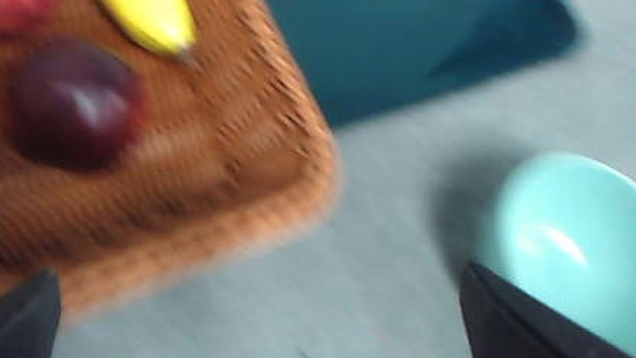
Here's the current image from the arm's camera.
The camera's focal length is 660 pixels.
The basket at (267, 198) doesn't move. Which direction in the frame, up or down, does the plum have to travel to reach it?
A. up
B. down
B.
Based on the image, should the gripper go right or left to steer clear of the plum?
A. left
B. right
B.
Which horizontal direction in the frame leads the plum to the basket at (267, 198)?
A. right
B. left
A.
